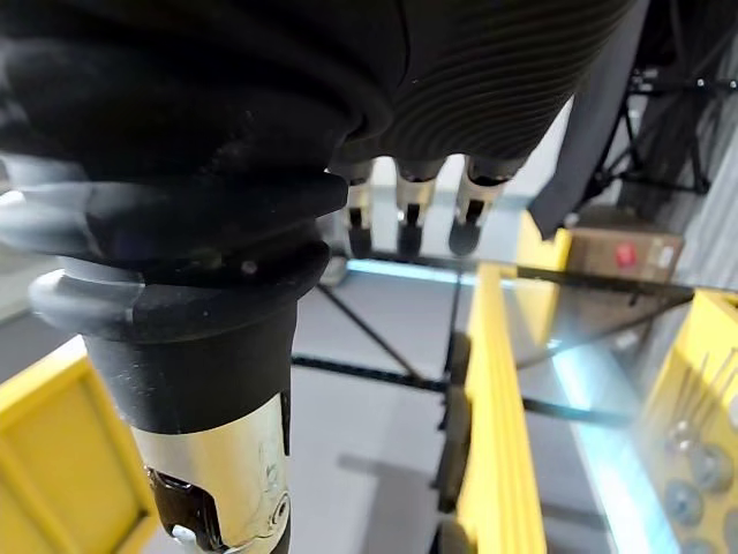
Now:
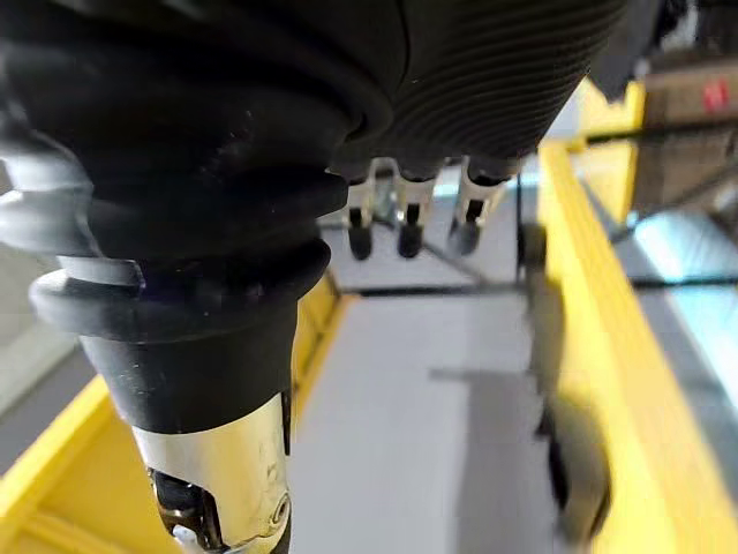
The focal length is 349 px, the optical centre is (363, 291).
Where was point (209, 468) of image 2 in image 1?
on the gripper
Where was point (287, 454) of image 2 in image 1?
on the gripper
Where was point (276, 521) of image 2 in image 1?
on the gripper
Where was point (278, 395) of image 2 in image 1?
on the gripper
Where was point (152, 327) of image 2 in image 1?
on the gripper
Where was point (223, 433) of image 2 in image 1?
on the gripper
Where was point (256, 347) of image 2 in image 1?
on the gripper
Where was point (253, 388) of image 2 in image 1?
on the gripper
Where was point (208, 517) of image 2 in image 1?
on the gripper
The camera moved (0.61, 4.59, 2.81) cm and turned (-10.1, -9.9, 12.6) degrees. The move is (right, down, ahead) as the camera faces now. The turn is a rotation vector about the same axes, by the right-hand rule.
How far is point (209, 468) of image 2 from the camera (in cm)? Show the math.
In image 1: it moves with the camera, so can't triangulate
Depth by eye ≈ 7.5 cm
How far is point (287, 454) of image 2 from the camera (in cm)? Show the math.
In image 1: it moves with the camera, so can't triangulate
Depth by eye ≈ 9.3 cm
